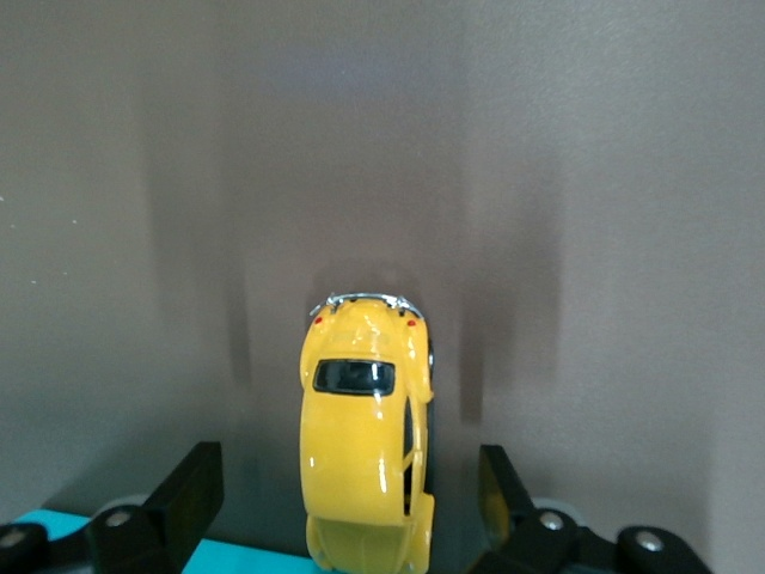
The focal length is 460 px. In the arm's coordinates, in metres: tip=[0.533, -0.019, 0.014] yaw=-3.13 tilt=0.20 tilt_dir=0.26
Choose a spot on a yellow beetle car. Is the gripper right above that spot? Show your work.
Yellow beetle car: at (367, 355)
Spot straight below the gripper: (354, 457)
Error right in the picture ≈ 0.007 m
Error up in the picture ≈ 0.041 m
Picture right, in the arm's axes = (cos(yaw), sin(yaw)) = (cos(-3.13), sin(-3.13)) = (-1.000, -0.012)
Picture up, in the arm's axes = (-sin(yaw), cos(yaw)) = (0.012, -1.000)
Move = error right × picture right + error up × picture up = 0.007 × (-1.000, -0.012) + 0.041 × (0.012, -1.000) = (-0.007, -0.041) m
Target = tip + move = (0.533, -0.019) + (-0.007, -0.041) = (0.526, -0.060) m
Length of the move = √((-0.007)² + (-0.041)²) = 0.042 m
Lined up (within 0.02 m)? 0.042 ≥ 0.02, so no
